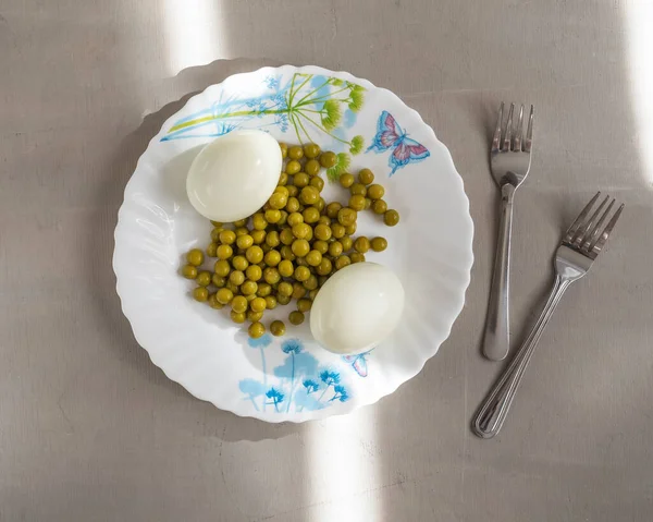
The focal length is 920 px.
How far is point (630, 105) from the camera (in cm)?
55.1
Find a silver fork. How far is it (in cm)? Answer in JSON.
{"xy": [507, 182], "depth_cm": 53.5}
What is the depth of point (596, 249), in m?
0.53
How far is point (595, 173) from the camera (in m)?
0.55
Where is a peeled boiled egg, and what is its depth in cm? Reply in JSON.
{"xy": [234, 175], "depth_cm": 48.3}
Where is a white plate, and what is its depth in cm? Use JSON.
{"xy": [296, 353], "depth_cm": 51.8}
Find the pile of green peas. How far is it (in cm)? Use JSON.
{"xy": [287, 243], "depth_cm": 51.1}
